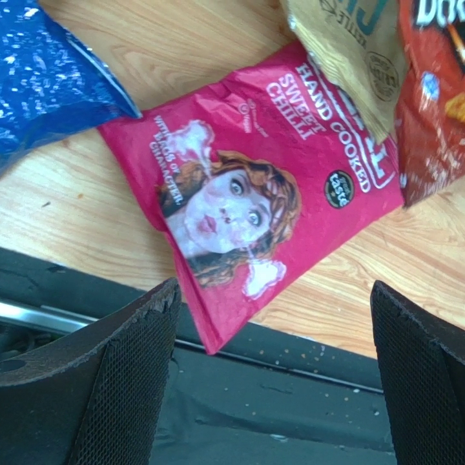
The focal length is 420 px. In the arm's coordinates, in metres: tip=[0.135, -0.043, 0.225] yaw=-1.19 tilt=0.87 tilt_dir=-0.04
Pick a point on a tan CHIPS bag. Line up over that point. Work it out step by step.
Tan CHIPS bag: at (344, 30)
Going straight down, the gripper lands at: (172, 240)
Offset right in the image ~ 0.141 m
Offset up in the image ~ 0.170 m
Image right, in the arm's axes = (cos(yaw), sin(yaw)) = (cos(-1.19), sin(-1.19)) = (0.372, -0.928)
Image up, in the arm's axes = (-sin(yaw), cos(yaw)) = (0.928, 0.372)
Move = offset right * image right + offset up * image up = 0.141 * (0.372, -0.928) + 0.170 * (0.928, 0.372) = (0.210, -0.068) m
New position = tip + move = (0.135, -0.043) + (0.210, -0.068) = (0.345, -0.111) m
Distance to move = sqrt(0.210**2 + (-0.068)**2) = 0.221 m
Lined up to begin with (within 0.02 m)? 0.221 >= 0.02, so no
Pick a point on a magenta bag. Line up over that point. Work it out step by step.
Magenta bag: at (261, 173)
Going straight down, the gripper lands at: (172, 240)
Offset right in the image ~ 0.069 m
Offset up in the image ~ 0.050 m
Image right, in the arm's axes = (cos(yaw), sin(yaw)) = (cos(-1.19), sin(-1.19)) = (0.372, -0.928)
Image up, in the arm's axes = (-sin(yaw), cos(yaw)) = (0.928, 0.372)
Move = offset right * image right + offset up * image up = 0.069 * (0.372, -0.928) + 0.050 * (0.928, 0.372) = (0.072, -0.045) m
New position = tip + move = (0.135, -0.043) + (0.072, -0.045) = (0.207, -0.088) m
Distance to move = sqrt(0.072**2 + (-0.045)**2) = 0.085 m
Lined up to begin with (within 0.02 m)? 0.085 >= 0.02, so no
